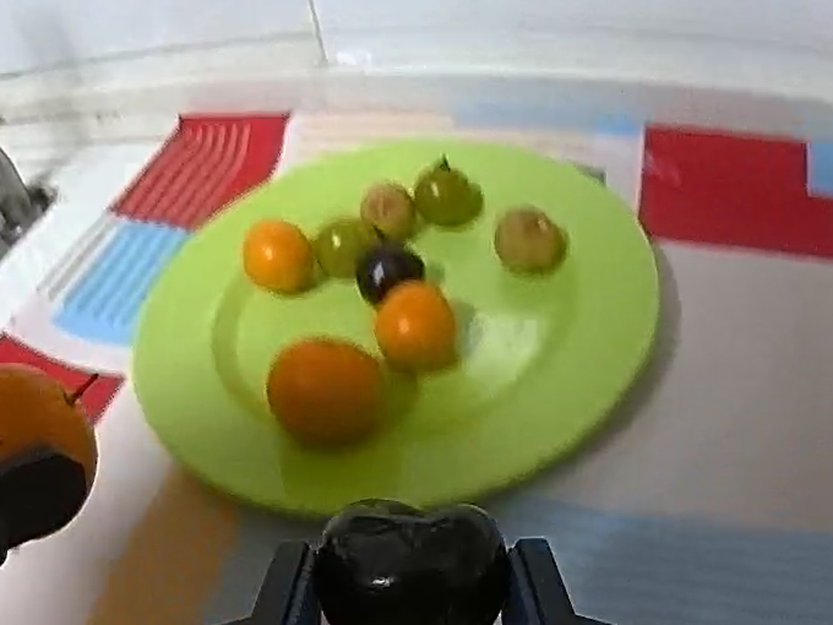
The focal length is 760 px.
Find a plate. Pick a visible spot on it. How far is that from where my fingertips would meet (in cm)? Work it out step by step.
Where the fingertips would meet: at (416, 567), depth ≈ 12.9 cm
Plate: at (553, 348), depth ≈ 28.1 cm
Ahead = object depth − fingertip depth = 28.1 − 12.9 = 15.2 cm
Right of the fingertips ≈ 5.3 cm
Down from the fingertips ≈ -4.0 cm
Straight-line distance = √(ahead² + right² + down²) = √(15.2² + 5.3² + (-4.0)²) = 16.6 cm
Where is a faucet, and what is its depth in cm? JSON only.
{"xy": [1, 193], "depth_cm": 44.5}
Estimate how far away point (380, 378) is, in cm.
26.0
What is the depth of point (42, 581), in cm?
25.3
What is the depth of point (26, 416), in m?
0.142
